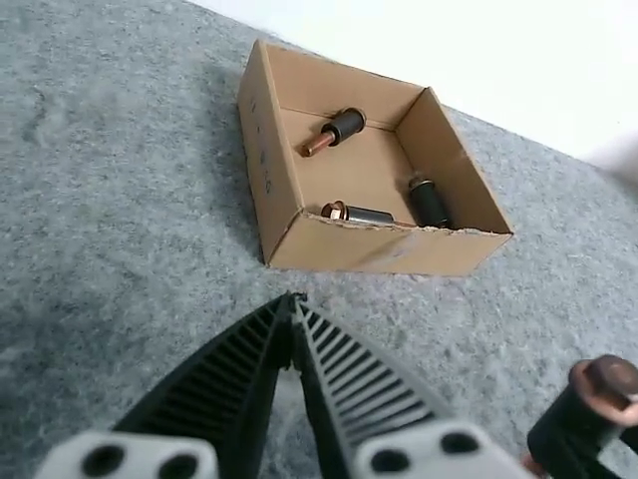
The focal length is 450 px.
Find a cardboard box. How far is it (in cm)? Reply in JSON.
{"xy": [261, 161], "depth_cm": 26.6}
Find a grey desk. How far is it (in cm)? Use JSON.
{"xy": [101, 230], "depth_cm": 22.2}
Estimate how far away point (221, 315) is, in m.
0.22
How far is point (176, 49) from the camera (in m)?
0.34
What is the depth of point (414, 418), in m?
0.08
